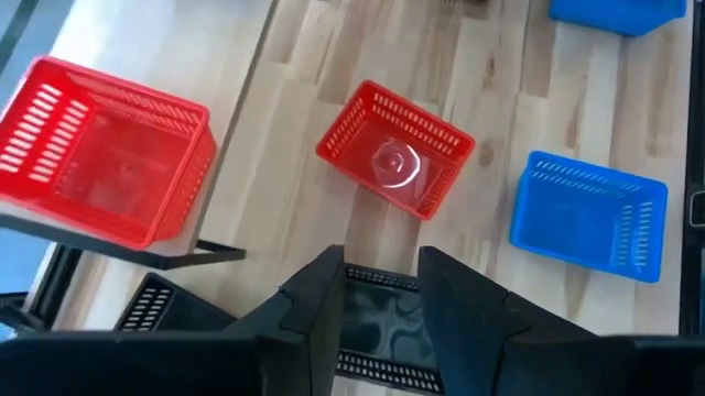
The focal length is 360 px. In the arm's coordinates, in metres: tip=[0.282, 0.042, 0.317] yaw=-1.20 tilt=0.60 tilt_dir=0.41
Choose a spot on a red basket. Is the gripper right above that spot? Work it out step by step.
Red basket: pixel (108, 143)
Going straight down, the gripper lands at: (373, 286)
Error right in the picture ≈ -0.239 m
Error up in the picture ≈ 0.124 m
Picture right, in the arm's axes = (cos(yaw), sin(yaw)) = (cos(-1.20), sin(-1.20)) = (0.362, -0.932)
Picture up, in the arm's axes = (-sin(yaw), cos(yaw)) = (0.932, 0.362)
Move = error right × picture right + error up × picture up = -0.239 × (0.362, -0.932) + 0.124 × (0.932, 0.362) = (0.029, 0.268) m
Target = tip + move = (0.282, 0.042) + (0.029, 0.268) = (0.311, 0.310) m
Distance to move = √(0.029² + 0.268²) = 0.270 m
Lined up (within 0.02 m)? 0.270 ≥ 0.02, so no
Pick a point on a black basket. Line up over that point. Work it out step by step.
Black basket: pixel (388, 355)
Going straight down, the gripper lands at: (373, 286)
Error right in the picture ≈ 0.017 m
Error up in the picture ≈ -0.080 m
Picture right, in the arm's axes = (cos(yaw), sin(yaw)) = (cos(-1.20), sin(-1.20)) = (0.362, -0.932)
Picture up, in the arm's axes = (-sin(yaw), cos(yaw)) = (0.932, 0.362)
Move = error right × picture right + error up × picture up = 0.017 × (0.362, -0.932) + (-0.080) × (0.932, 0.362) = (-0.068, -0.045) m
Target = tip + move = (0.282, 0.042) + (-0.068, -0.045) = (0.214, -0.003) m
Distance to move = √((-0.068)² + (-0.045)²) = 0.082 m
Lined up before moving (within 0.02 m)? 0.082 ≥ 0.02, so no
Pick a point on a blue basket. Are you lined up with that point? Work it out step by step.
Blue basket: pixel (588, 220)
Going straight down, the gripper lands at: (373, 286)
Error right in the picture ≈ 0.273 m
Error up in the picture ≈ 0.078 m
Picture right, in the arm's axes = (cos(yaw), sin(yaw)) = (cos(-1.20), sin(-1.20)) = (0.362, -0.932)
Picture up, in the arm's axes = (-sin(yaw), cos(yaw)) = (0.932, 0.362)
Move = error right × picture right + error up × picture up = 0.273 × (0.362, -0.932) + 0.078 × (0.932, 0.362) = (0.172, -0.226) m
Target = tip + move = (0.282, 0.042) + (0.172, -0.226) = (0.454, -0.184) m
Distance to move = √(0.172² + (-0.226)²) = 0.284 m
Lined up (within 0.02 m)? 0.284 ≥ 0.02, so no
